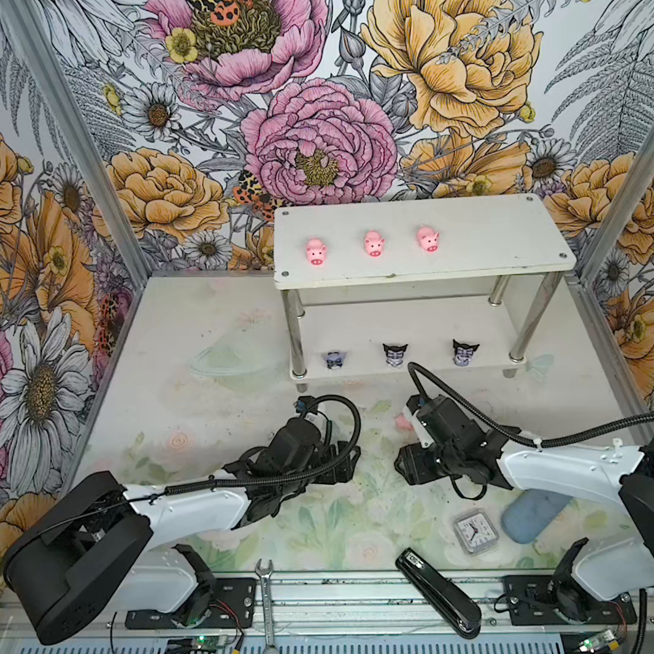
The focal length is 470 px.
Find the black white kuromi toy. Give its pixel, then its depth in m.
(394, 354), 0.938 m
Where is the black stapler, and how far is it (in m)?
(448, 602), 0.706 m
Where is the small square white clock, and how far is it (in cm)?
(477, 532), 80.6 cm
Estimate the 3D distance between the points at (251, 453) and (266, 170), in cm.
62.7
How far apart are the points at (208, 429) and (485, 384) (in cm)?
59.5
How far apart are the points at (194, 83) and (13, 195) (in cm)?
37.9
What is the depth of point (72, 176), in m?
0.95
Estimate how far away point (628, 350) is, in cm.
112.0
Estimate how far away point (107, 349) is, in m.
1.10
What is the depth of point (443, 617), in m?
0.74
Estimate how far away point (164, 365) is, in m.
1.04
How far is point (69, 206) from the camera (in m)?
0.94
